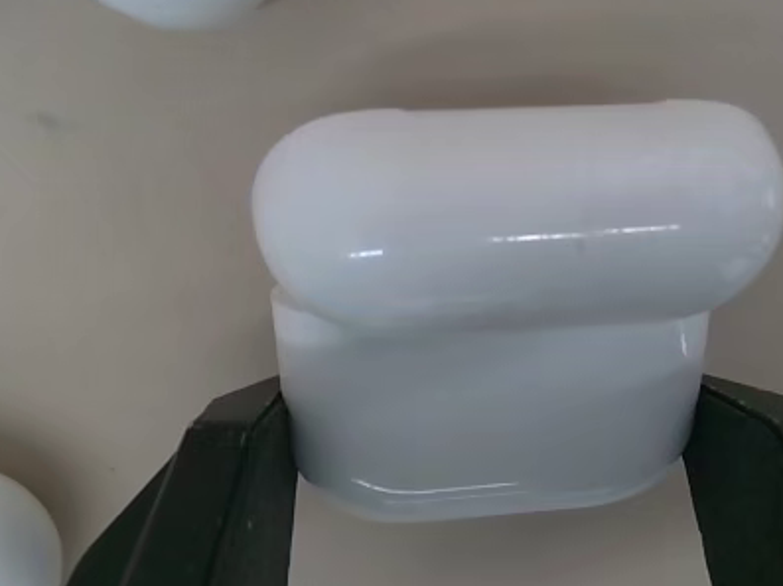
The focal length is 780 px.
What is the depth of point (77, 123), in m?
0.086
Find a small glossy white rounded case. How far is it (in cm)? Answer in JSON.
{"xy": [503, 279], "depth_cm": 7.0}
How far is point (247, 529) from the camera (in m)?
0.073
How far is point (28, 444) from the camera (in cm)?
10.4
